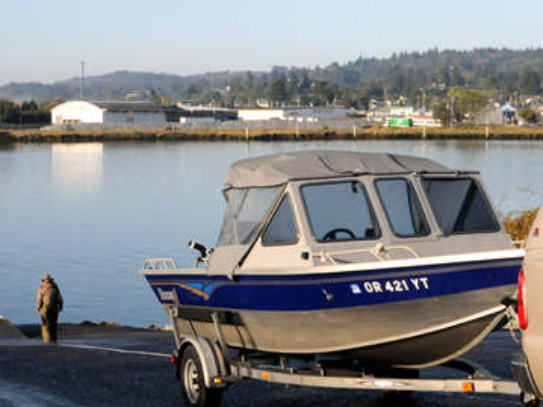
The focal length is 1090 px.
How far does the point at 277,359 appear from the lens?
1143 cm

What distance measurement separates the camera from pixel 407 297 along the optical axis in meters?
9.62

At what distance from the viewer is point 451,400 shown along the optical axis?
1194 cm

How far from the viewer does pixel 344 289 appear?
9917 mm

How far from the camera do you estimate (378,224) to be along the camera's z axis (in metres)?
11.1

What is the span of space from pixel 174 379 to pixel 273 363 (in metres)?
2.94

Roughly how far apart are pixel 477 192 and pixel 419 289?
2.48 metres

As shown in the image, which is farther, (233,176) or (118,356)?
(118,356)

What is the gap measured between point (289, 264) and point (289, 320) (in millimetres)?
641

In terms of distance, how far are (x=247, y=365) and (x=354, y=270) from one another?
2.07 m

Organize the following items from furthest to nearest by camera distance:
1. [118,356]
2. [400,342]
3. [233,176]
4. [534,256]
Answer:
[118,356]
[233,176]
[400,342]
[534,256]

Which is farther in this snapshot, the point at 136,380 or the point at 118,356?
the point at 118,356

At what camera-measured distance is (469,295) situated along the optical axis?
9492 mm

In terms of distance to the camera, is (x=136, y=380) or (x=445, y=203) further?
(x=136, y=380)

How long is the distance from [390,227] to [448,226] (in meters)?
0.70

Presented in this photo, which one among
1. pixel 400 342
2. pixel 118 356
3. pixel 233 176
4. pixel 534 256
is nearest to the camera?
pixel 534 256

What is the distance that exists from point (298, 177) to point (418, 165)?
133 cm

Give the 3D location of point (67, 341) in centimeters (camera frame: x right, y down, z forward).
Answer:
(-470, 318, 2538)

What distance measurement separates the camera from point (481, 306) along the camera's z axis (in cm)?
955

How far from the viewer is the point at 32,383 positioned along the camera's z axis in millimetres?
14396

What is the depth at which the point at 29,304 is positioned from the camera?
1840 inches

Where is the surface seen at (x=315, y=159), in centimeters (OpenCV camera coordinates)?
(47, -46, 1160)

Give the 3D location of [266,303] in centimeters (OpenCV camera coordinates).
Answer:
(-4, 99, 1079)
